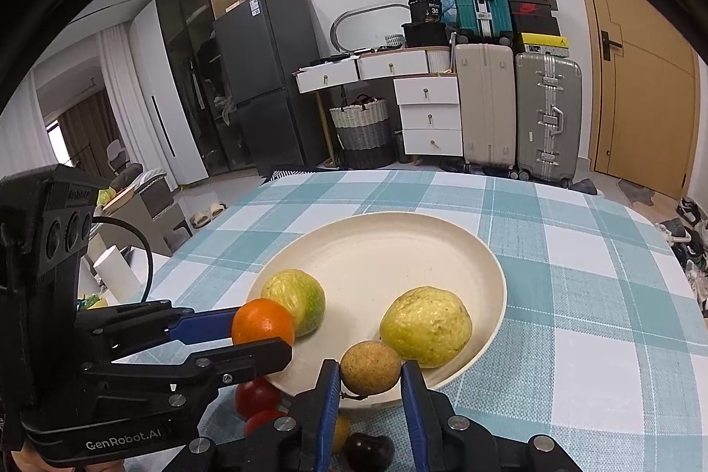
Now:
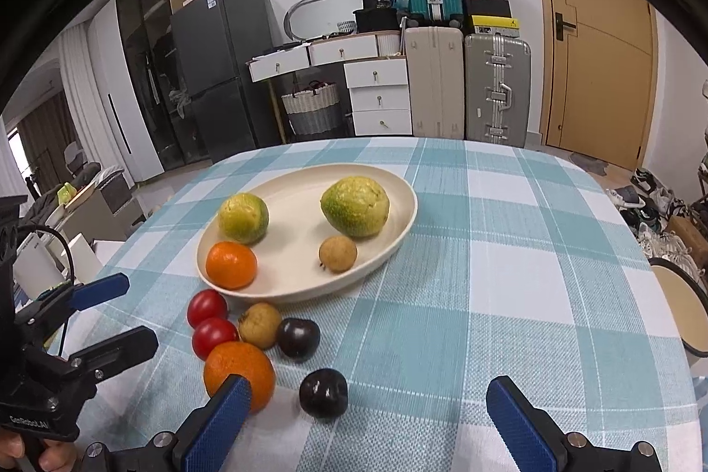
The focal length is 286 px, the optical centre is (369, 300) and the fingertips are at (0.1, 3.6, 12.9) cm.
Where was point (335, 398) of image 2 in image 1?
out of view
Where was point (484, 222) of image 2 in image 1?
[567, 303]
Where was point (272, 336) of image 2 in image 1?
[339, 447]
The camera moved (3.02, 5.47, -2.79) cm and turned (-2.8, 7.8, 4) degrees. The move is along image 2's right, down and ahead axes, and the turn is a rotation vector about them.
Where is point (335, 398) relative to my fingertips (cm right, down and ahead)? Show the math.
Match in image 1: out of view, so can't triangulate
Depth by eye ≈ 13.7 cm
Right of the camera ≈ -1.7 cm
Down from the camera ≈ 4.9 cm
Offset = (right, down, depth) - fingertips = (-1.7, 4.9, 13.7) - (0.1, 3.6, 12.9) = (-1.8, 1.3, 0.8) cm
Between the fingers? maybe
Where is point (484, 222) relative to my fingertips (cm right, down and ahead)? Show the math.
Match in image 1: (567, 303)
Lens distortion: too large to triangulate
Depth by eye ≈ 24.8 cm
Right of the camera ≈ 10.8 cm
Down from the camera ≈ -7.4 cm
Offset = (right, down, depth) - fingertips = (10.8, -7.4, 24.8) - (0.1, 3.6, 12.9) = (10.7, -11.0, 11.9) cm
Between the fingers? no
